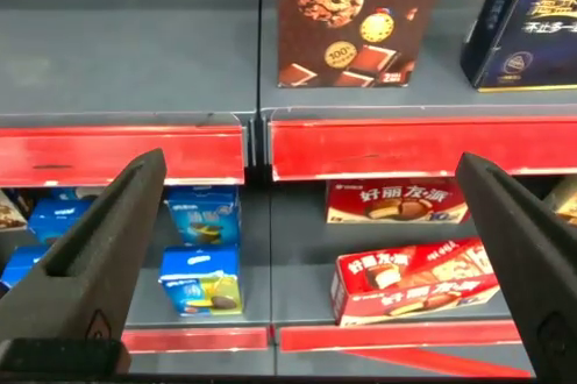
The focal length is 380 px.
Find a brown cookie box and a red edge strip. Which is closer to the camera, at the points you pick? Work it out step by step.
Brown cookie box: at (354, 7), depth ≈ 22.2 cm
Red edge strip: at (75, 156), depth ≈ 24.9 cm
Compare the depths: 22.2 < 24.9
Closer to the camera: brown cookie box
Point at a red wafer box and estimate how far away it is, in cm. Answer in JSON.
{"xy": [408, 281], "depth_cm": 49.1}
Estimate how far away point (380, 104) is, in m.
0.254
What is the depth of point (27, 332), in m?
0.064
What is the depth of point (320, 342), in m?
0.561
